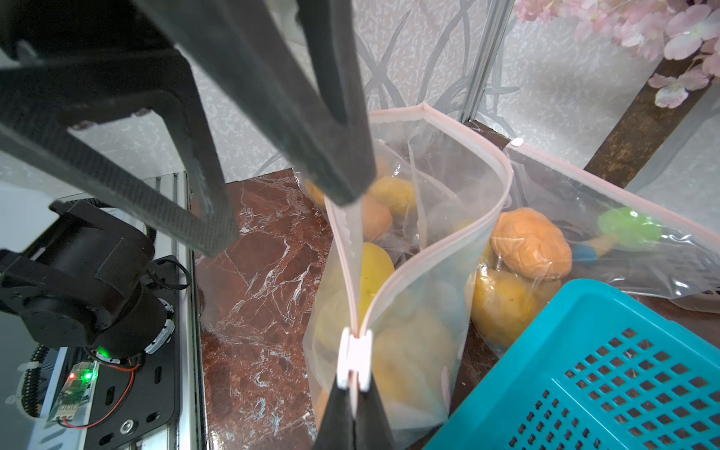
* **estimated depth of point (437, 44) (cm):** 57.4
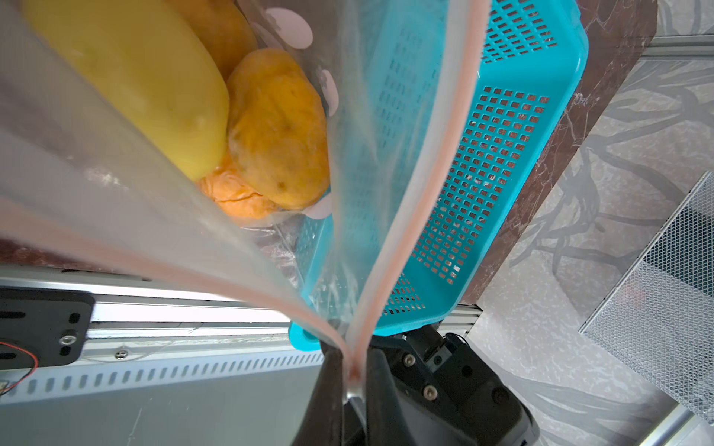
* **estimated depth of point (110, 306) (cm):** 23.3
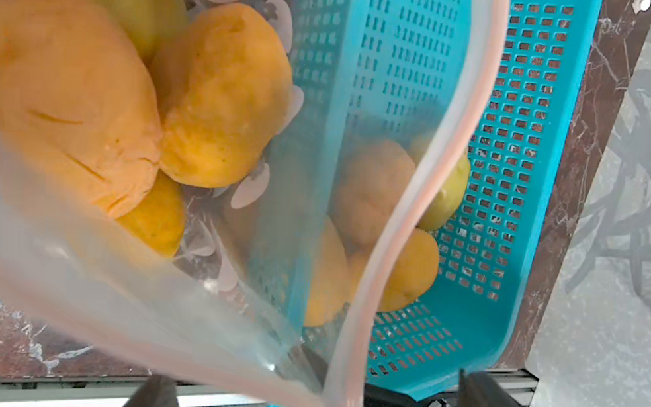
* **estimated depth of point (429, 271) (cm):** 37.6
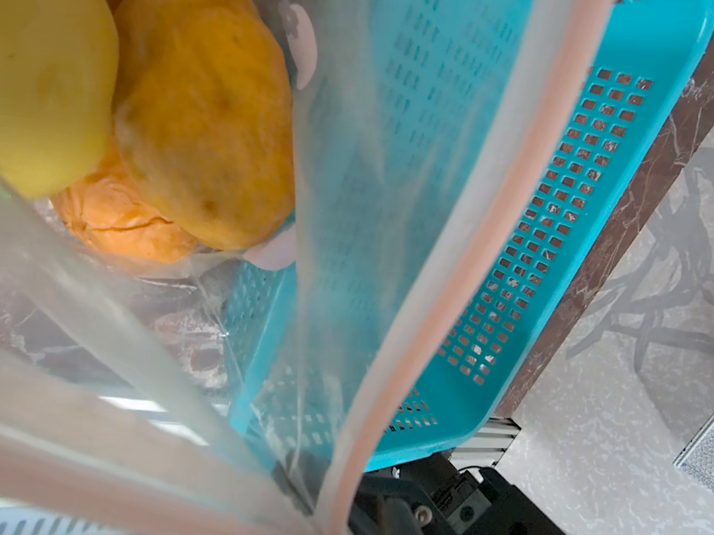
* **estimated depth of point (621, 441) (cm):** 67.9
